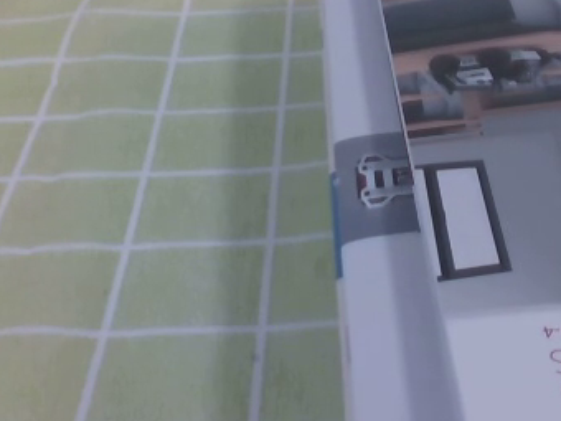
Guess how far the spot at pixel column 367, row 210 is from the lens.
Roughly 25 centimetres
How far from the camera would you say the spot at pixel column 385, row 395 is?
Roughly 20 centimetres
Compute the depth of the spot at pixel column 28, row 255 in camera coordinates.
Roughly 35 centimetres
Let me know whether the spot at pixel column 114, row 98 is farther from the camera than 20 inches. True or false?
False
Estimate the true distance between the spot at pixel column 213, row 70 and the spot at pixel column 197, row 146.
Roughly 5 centimetres
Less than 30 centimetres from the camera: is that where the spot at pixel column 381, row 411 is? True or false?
True
